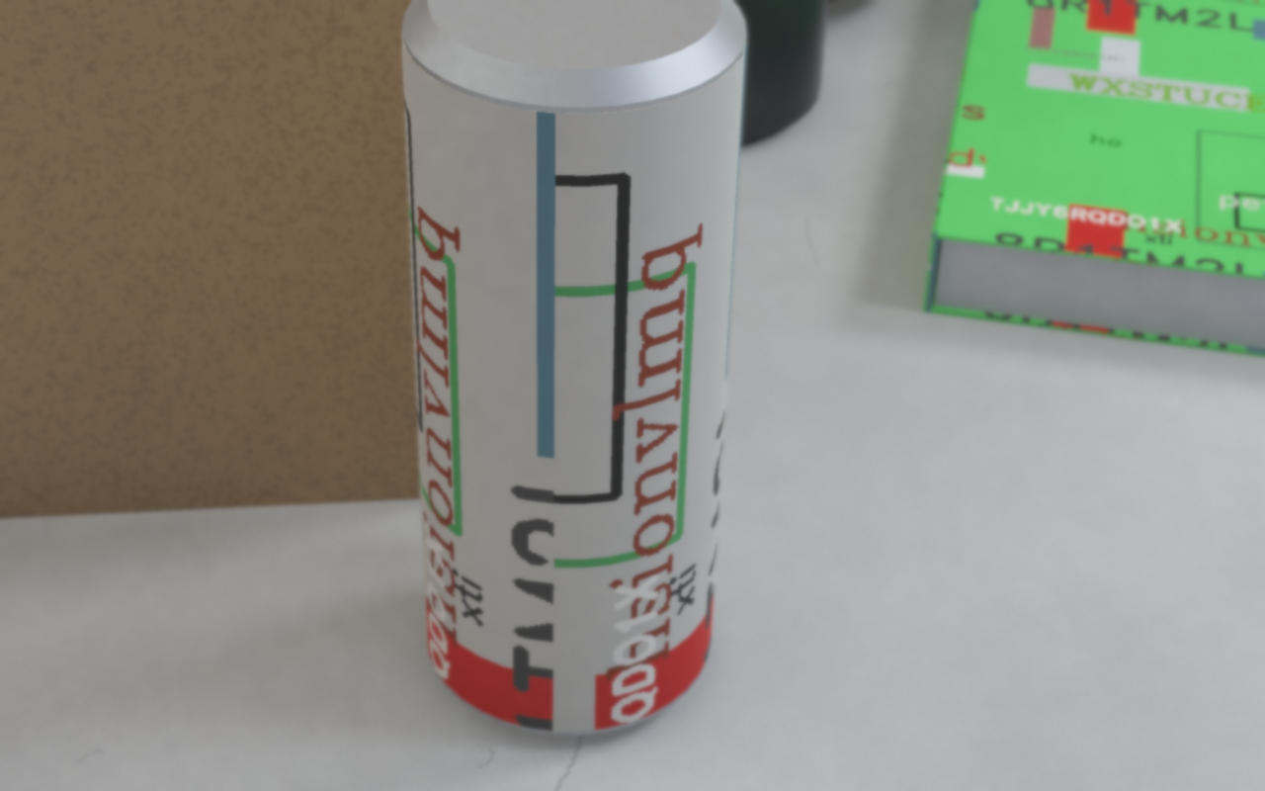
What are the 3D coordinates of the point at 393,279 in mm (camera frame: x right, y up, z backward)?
(-45, 22, -425)

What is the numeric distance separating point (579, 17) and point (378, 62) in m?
0.071

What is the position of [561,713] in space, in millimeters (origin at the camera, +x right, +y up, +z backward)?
(-12, -56, -394)

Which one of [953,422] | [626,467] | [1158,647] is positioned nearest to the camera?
[626,467]

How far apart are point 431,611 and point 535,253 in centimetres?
9.0

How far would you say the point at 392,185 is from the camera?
16.25 inches

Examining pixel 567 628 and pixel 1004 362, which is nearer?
pixel 567 628

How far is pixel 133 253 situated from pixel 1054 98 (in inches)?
9.76

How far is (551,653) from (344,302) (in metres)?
0.085

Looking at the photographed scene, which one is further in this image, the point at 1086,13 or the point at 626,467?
the point at 1086,13

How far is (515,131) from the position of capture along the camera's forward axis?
327 mm

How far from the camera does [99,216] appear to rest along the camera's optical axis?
0.410 m

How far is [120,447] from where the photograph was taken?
17.37 inches

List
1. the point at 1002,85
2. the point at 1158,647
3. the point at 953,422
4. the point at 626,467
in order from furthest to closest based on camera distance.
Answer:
the point at 1002,85 > the point at 953,422 > the point at 1158,647 > the point at 626,467

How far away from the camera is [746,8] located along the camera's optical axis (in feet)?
1.798

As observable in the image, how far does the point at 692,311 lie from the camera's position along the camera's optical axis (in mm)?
354

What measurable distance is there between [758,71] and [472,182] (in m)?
0.237

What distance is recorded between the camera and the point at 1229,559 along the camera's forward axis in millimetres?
447

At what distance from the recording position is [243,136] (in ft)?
1.324

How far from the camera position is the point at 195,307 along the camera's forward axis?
424 mm

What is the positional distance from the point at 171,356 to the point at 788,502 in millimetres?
127

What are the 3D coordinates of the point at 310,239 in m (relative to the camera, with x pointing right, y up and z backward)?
(-0.060, 0.029, -0.418)

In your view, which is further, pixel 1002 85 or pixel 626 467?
pixel 1002 85
